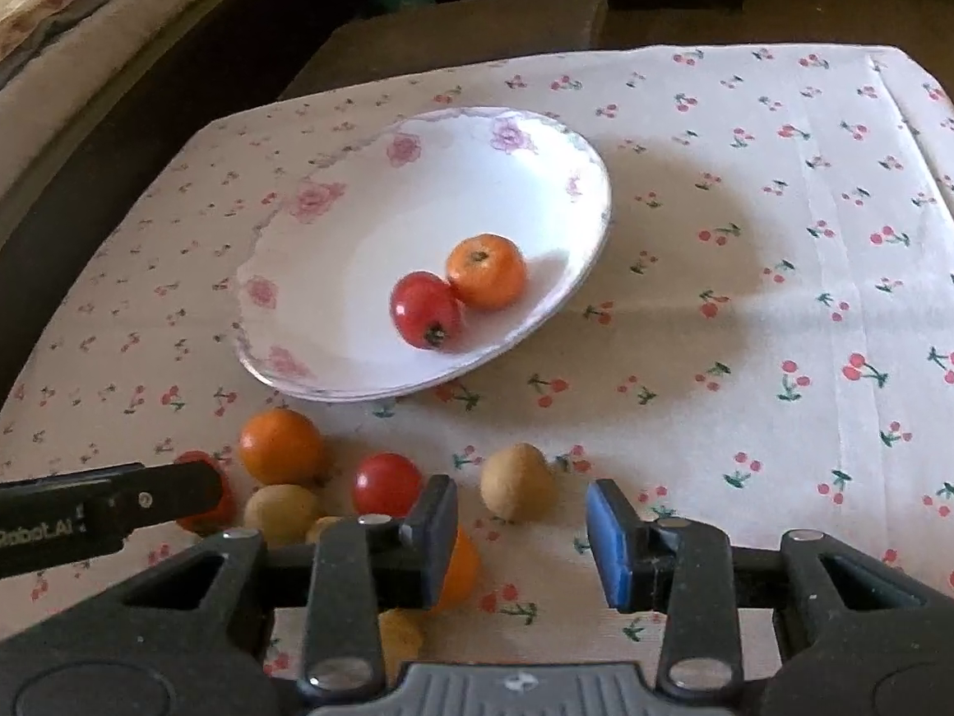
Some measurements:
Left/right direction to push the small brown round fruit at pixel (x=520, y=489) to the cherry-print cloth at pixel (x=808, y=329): right.
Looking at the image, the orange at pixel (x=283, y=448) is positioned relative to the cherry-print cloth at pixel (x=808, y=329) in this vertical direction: down.
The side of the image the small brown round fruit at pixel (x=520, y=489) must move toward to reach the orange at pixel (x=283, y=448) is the left.
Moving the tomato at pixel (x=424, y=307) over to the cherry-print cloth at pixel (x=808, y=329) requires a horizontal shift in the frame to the right.
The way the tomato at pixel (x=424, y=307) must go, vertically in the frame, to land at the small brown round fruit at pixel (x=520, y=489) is down.
